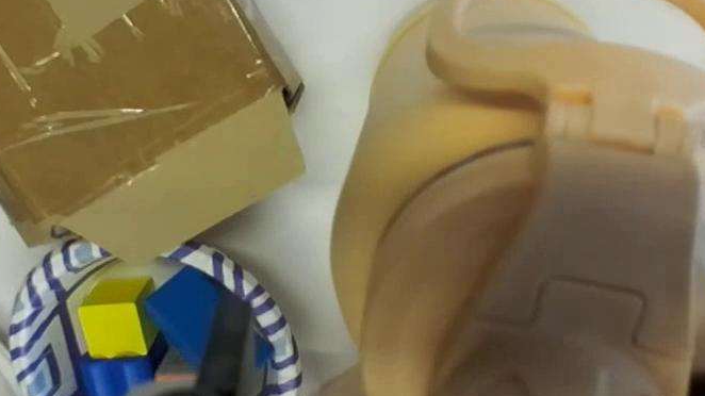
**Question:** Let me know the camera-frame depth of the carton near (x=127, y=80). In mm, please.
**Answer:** about 305 mm

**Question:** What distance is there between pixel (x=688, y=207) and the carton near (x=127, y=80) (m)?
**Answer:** about 0.230 m

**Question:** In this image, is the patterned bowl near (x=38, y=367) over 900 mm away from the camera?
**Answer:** no

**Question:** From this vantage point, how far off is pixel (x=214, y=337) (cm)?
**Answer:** about 13.6 cm

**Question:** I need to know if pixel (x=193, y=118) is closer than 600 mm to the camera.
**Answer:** yes

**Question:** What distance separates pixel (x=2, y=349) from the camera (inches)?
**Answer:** about 15.9 in

